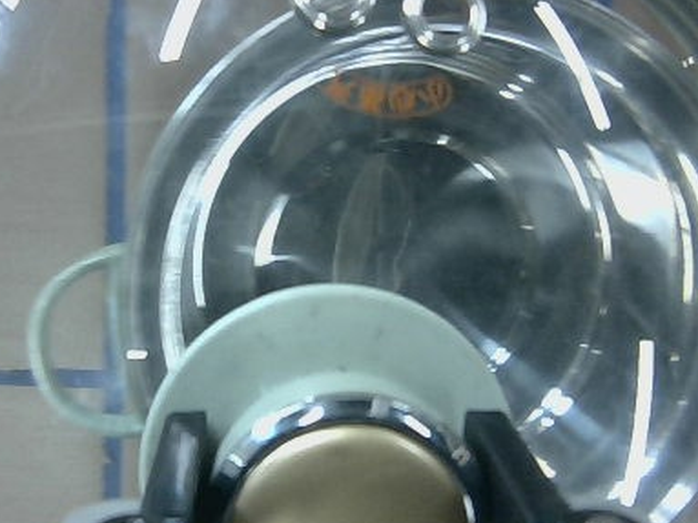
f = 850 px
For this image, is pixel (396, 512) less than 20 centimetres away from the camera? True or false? True
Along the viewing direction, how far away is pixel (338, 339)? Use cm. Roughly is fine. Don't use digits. Fourteen centimetres
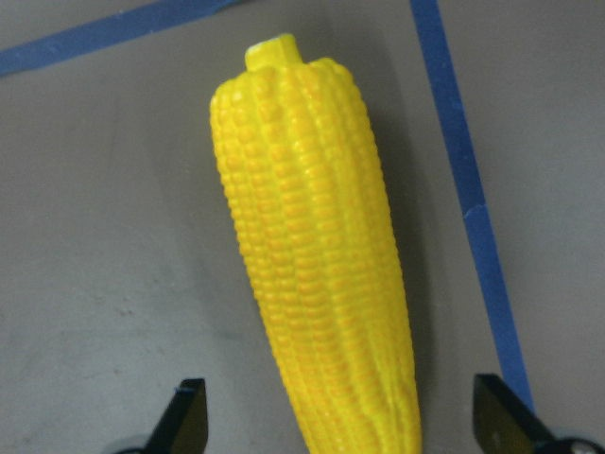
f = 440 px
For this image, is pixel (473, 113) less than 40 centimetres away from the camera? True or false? True
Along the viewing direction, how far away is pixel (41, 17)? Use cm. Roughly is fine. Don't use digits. Sixteen centimetres
